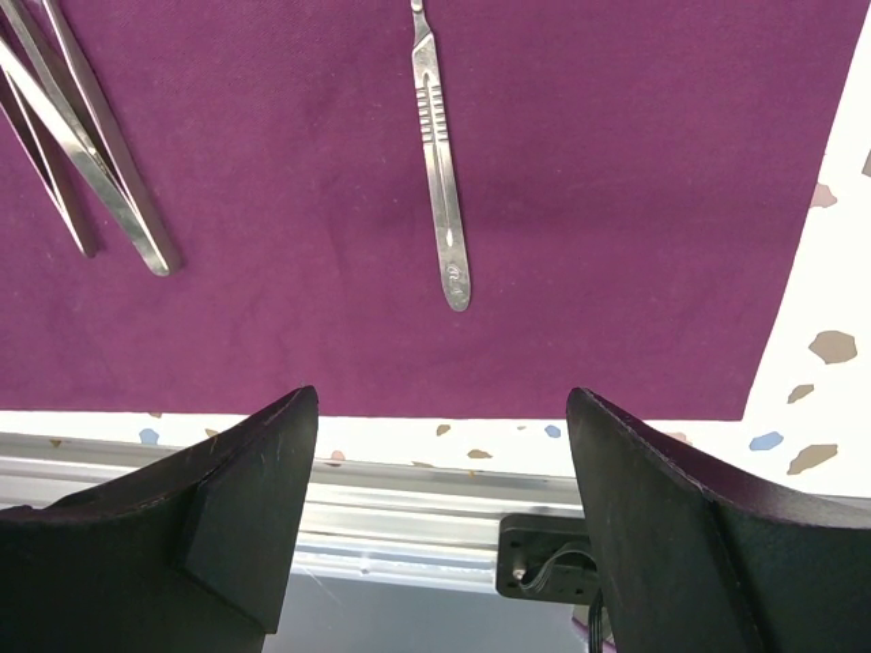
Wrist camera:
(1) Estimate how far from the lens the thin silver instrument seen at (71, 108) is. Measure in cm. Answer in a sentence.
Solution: It's about 19.9cm away.
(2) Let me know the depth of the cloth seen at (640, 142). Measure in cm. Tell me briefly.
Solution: Maybe 18.9cm.
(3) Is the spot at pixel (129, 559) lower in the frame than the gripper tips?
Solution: Yes.
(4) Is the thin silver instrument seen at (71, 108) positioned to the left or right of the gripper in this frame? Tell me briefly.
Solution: Left.
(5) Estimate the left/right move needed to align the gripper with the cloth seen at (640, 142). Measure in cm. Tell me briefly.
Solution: 7.0cm right, approximately.
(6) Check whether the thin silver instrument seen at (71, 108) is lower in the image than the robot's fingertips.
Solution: No.
